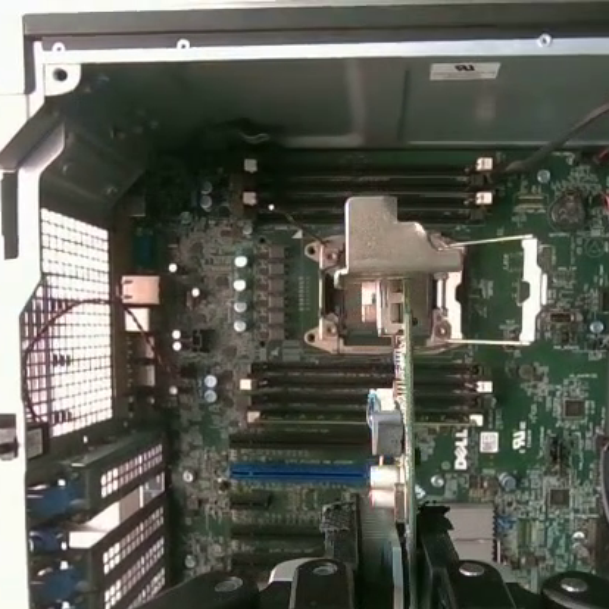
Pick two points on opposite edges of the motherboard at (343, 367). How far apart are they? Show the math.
Physical span ≈ 28.1 cm
Opposite edges: (167, 367), (606, 369)
Span in pixels = sqrt((606 - 167)^2 + (369 - 367)^2) = 439 px
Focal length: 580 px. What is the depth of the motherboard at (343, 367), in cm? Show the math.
Distance from the camera = focal length * physical span / span in pixels = 580 * 28.1 / 439 = 37.1 cm
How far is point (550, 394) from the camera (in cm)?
37.0
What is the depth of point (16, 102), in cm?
22.9
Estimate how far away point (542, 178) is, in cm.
36.2
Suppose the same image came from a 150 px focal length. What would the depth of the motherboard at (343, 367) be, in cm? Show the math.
Distance from the camera = focal length * physical span / span in pixels = 150 * 28.1 / 439 = 9.6 cm
